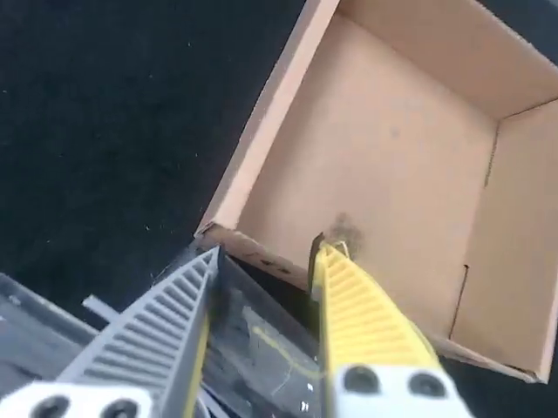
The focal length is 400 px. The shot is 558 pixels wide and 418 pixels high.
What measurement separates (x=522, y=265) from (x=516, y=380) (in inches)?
2.73

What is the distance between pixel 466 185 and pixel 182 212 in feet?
0.581

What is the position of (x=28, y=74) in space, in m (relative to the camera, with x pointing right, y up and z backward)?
(-0.105, 0.056, -0.172)

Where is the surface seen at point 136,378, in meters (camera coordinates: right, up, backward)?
(-0.026, -0.034, -0.078)

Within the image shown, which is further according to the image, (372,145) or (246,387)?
(372,145)

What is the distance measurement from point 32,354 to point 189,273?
7.8 cm

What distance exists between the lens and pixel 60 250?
0.163m

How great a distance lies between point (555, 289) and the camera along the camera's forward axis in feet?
0.602

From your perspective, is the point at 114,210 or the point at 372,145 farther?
the point at 372,145

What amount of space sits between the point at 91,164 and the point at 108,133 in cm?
1.6

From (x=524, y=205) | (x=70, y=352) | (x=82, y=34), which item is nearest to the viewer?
(x=70, y=352)

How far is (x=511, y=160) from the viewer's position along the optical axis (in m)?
0.246

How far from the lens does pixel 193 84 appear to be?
195mm

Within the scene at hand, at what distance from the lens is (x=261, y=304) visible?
184 millimetres

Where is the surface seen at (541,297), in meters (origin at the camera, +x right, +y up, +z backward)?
(0.129, -0.044, -0.187)

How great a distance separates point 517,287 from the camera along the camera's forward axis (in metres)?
0.201

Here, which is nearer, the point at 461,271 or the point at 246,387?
the point at 246,387

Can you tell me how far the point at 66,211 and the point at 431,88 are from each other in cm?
22.3

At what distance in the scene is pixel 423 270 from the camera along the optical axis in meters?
0.225

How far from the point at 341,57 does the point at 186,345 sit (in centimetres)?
19.9

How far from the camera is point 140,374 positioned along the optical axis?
0.260 ft

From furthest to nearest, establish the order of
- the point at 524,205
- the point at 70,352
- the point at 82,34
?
the point at 524,205
the point at 82,34
the point at 70,352

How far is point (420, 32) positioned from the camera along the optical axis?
0.234 metres
